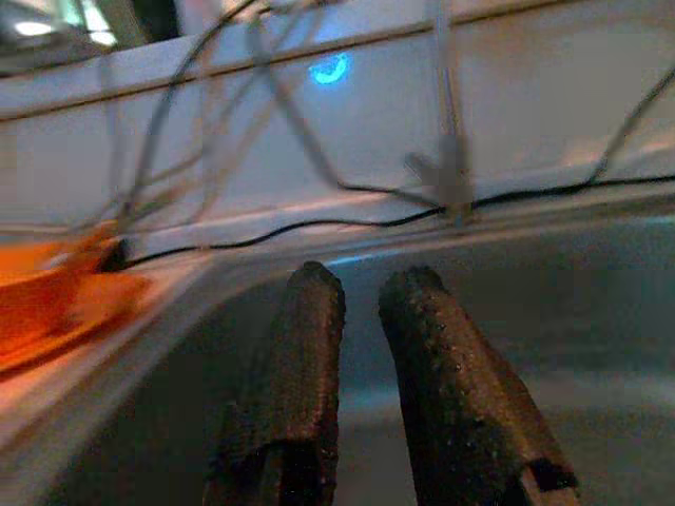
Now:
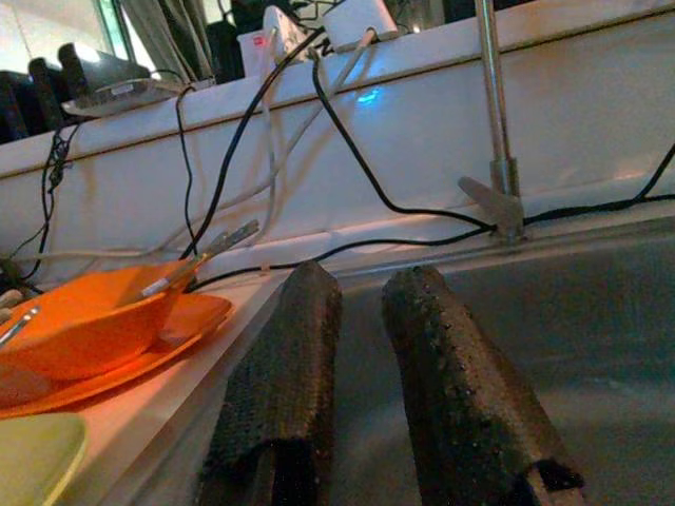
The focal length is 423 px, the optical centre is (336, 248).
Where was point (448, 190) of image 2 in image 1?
[398, 169]
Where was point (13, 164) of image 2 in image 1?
out of view
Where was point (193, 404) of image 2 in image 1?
[81, 394]
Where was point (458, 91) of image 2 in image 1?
[409, 62]
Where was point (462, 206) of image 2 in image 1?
[411, 186]
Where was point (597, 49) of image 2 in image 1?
[552, 25]
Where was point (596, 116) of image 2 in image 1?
[550, 96]
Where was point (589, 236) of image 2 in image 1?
[538, 219]
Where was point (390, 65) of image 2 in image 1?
[338, 31]
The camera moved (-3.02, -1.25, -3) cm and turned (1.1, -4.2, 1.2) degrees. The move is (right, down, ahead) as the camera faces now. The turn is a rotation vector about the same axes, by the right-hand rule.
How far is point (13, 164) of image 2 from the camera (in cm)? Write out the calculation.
In image 1: out of view, so can't triangulate
Estimated depth ≈ 56.2 cm
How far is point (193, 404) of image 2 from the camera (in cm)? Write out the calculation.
In image 1: (81, 394)
Lens distortion: small
Without the rotation = (81, 394) rotated by (-1.1, 4.2, -1.2) degrees = (123, 402)
Shift in x = 123 − 193 = -70 px
Pixels from centre = 123 − 336 = -213 px
Depth = (focal length × move right − pixels from centre × move ahead) / shift = (423 × (-3.02) − (-213) × (-3)) / (-70) = (-1277.46 − 639) / (-70) = -1916.46 / (-70) = 27.4 cm
